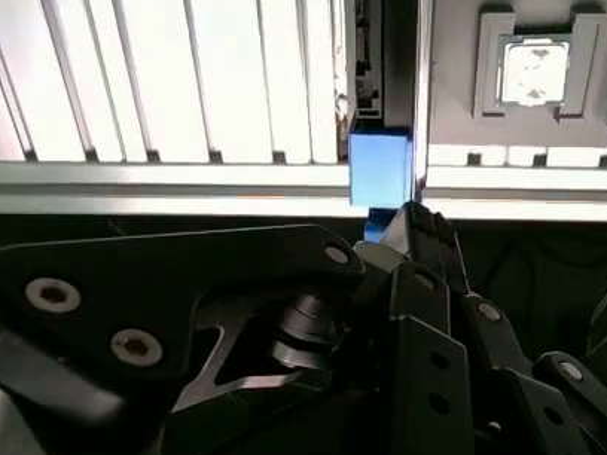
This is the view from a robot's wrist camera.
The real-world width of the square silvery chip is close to 3.4 centimeters.
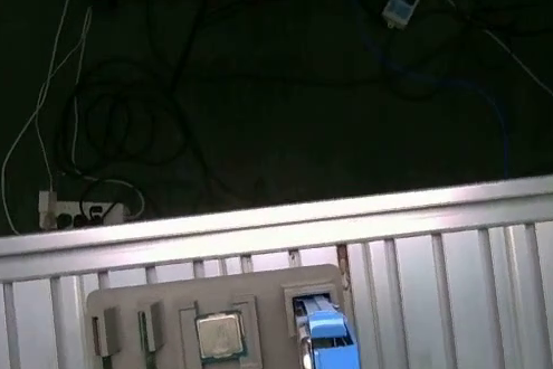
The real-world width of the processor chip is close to 3.3 centimeters.
